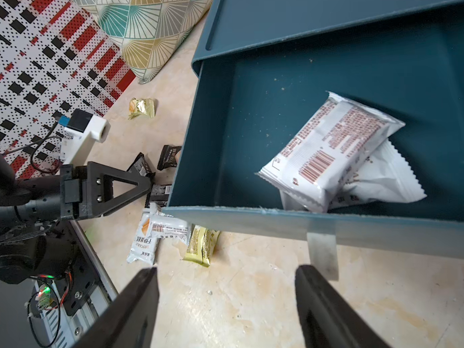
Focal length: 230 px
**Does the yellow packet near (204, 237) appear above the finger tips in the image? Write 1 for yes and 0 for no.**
1.

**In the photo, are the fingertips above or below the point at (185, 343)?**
Above.

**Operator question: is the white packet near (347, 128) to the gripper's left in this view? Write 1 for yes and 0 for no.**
0

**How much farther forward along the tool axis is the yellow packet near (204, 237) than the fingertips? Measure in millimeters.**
184 mm.

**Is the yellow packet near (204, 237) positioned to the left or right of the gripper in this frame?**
Left.

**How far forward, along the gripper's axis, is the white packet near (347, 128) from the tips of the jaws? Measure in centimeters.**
7.9 cm.

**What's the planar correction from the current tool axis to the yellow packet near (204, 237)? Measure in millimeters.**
Left: 29 mm, down: 158 mm.

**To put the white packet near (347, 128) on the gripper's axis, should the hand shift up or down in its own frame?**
Up.

